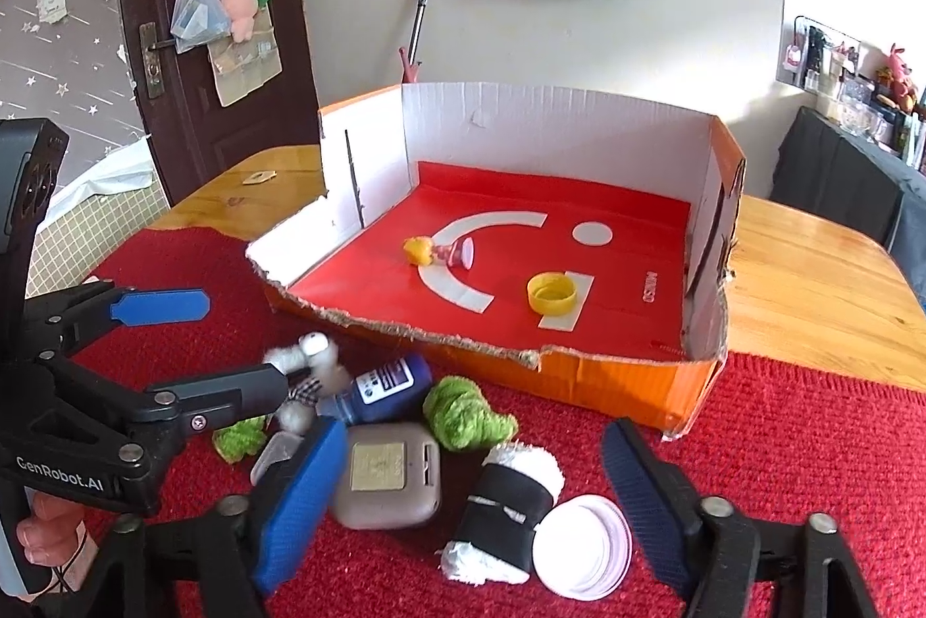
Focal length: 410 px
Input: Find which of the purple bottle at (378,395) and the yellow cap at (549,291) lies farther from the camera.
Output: The yellow cap.
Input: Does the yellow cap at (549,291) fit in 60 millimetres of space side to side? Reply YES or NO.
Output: YES
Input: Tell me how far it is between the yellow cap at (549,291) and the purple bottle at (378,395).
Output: Roughly 0.13 metres in a straight line.
